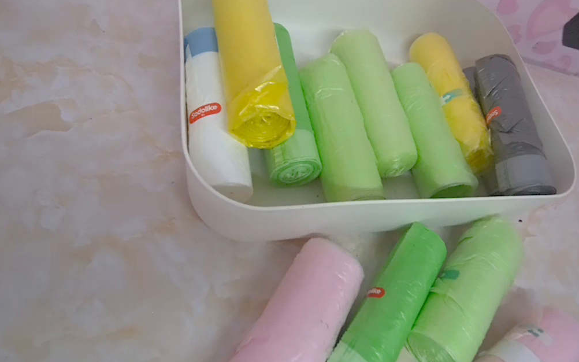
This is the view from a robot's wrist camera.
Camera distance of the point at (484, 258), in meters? It's 0.303 m away.
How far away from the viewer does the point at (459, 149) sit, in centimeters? 34.6 cm from the camera.
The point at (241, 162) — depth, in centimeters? Its depth is about 29.6 cm.
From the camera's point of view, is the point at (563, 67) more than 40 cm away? yes
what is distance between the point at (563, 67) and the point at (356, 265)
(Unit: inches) I'd say 22.2 in.
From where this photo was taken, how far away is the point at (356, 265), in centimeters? Somewhere near 28.1 cm.
